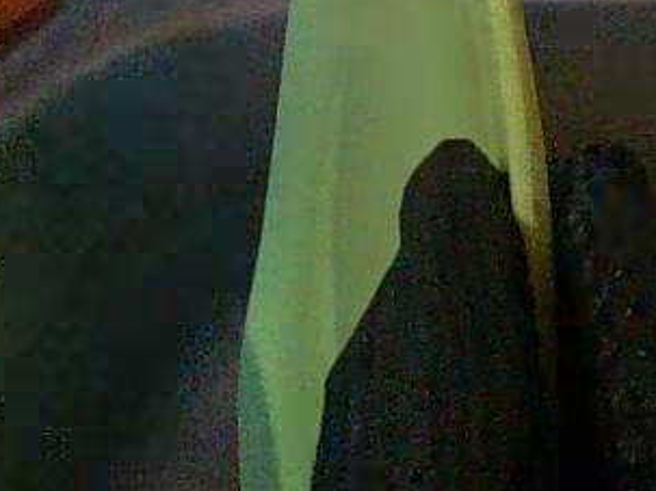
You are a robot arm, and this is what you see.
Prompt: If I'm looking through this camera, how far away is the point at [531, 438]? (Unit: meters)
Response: 0.061 meters

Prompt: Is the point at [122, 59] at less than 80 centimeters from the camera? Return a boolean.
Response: true

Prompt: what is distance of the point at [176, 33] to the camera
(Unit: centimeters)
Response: 34.3 centimeters

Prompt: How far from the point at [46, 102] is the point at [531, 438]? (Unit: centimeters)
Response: 27.4 centimeters

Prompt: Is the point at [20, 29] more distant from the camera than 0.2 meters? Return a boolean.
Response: true

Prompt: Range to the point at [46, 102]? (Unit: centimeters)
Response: 30.6 centimeters

